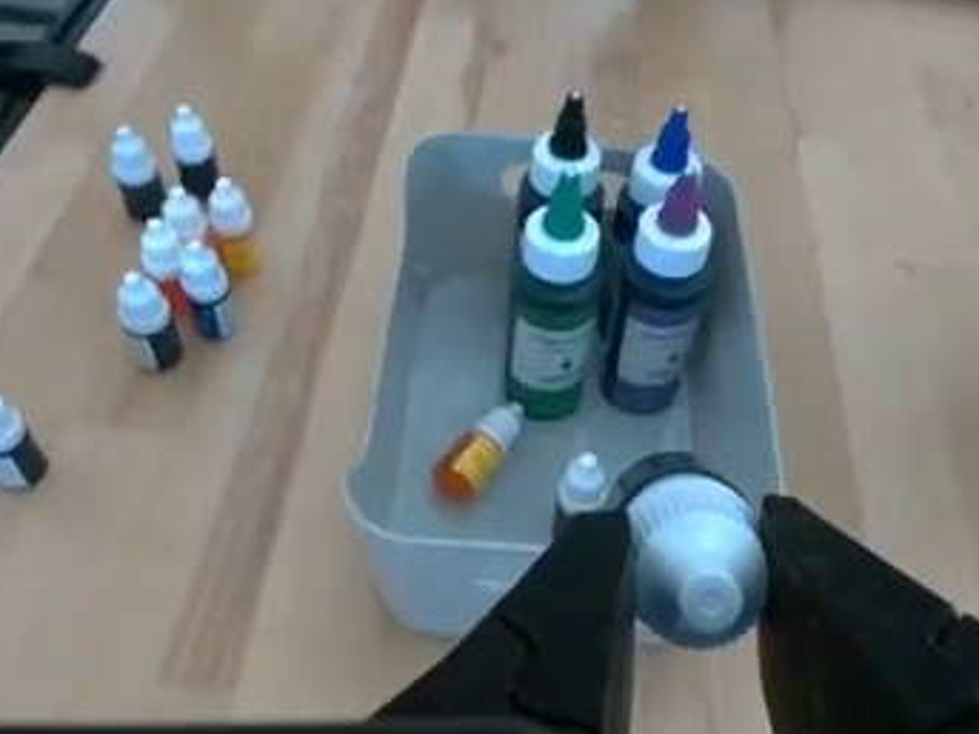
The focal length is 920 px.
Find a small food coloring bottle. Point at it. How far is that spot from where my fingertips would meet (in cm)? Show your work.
Where the fingertips would meet: pixel (689, 532), depth ≈ 10.9 cm
Small food coloring bottle: pixel (472, 458), depth ≈ 35.9 cm
Ahead = object depth - fingertip depth = 35.9 - 10.9 = 25.0 cm
Right of the fingertips ≈ -6.0 cm
Down from the fingertips ≈ 1.4 cm
Straight-line distance = sqrt(ahead^2 + right^2 + down^2) = sqrt(25.0^2 + (-6.0)^2 + 1.4^2) = 25.7 cm
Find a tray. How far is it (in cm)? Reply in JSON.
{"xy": [455, 552], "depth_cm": 27.3}
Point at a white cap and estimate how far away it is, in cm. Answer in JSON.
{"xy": [192, 147], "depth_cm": 43.2}
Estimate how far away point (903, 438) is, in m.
0.42
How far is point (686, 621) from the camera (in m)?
0.09
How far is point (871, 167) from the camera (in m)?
0.55
